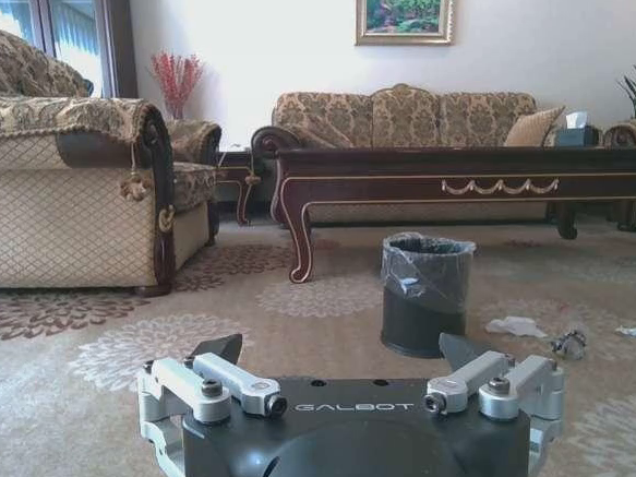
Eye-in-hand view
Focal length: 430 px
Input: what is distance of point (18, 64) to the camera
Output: 164.5 centimeters, roughly.
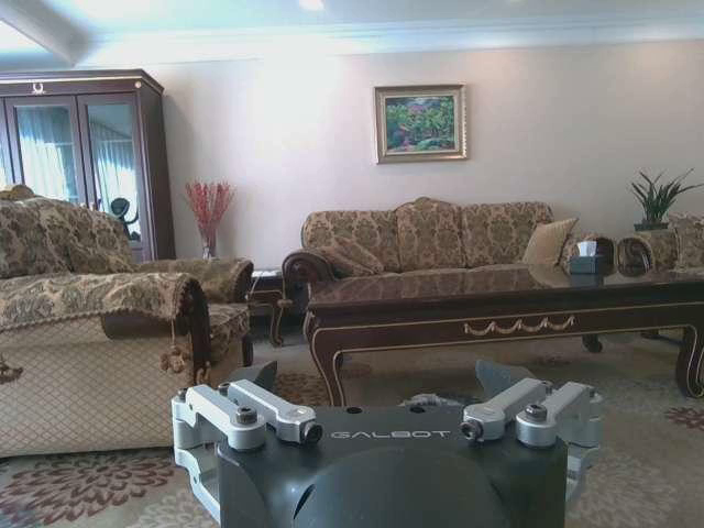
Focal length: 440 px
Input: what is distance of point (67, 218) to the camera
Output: 185.3 centimeters, roughly.
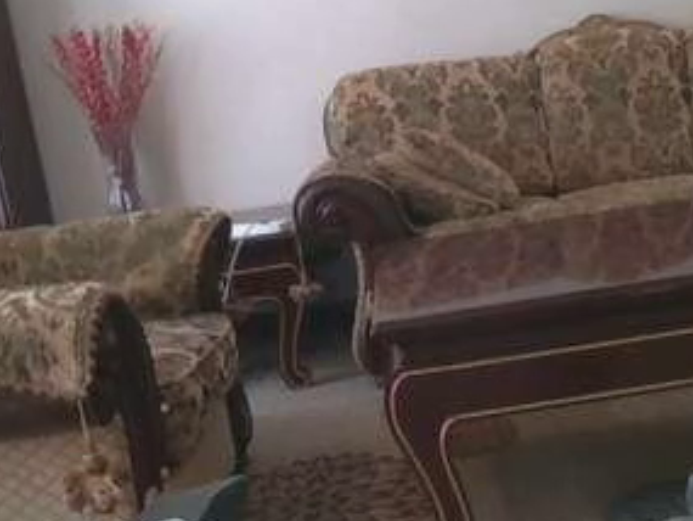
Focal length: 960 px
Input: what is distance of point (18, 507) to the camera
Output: 151.4 centimeters, roughly.
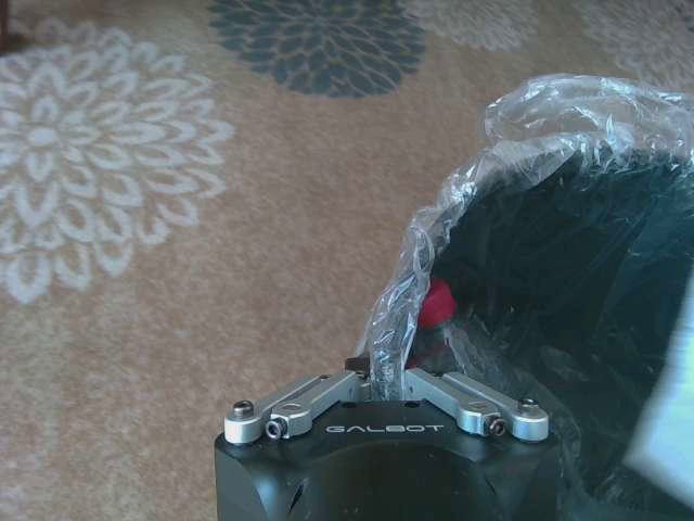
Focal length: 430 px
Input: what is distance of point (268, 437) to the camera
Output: 13.0 centimeters, roughly.
